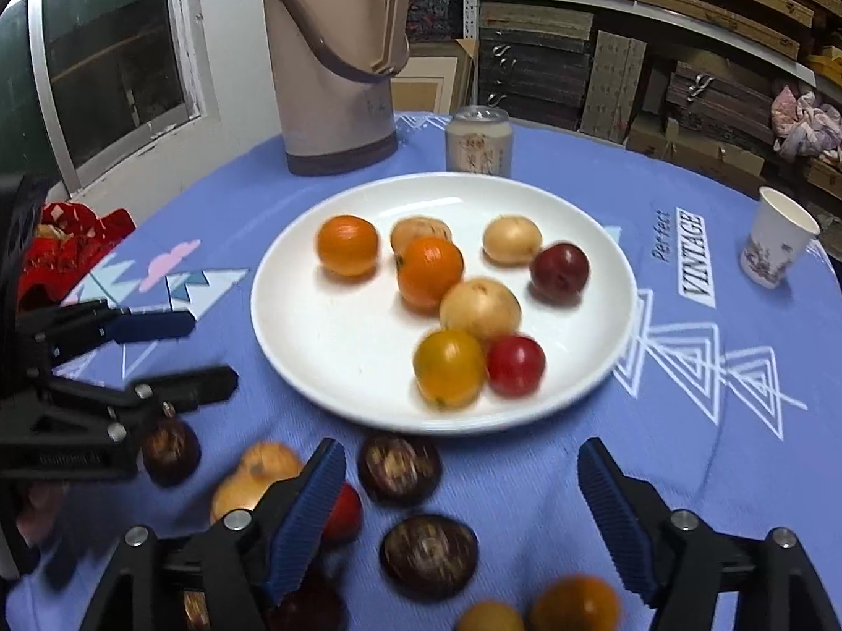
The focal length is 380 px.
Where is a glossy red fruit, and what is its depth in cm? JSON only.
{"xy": [515, 359], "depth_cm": 18.8}
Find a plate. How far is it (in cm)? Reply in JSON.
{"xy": [344, 343], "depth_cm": 23.0}
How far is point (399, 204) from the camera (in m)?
0.32
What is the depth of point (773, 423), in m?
0.19
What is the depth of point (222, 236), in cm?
33.7
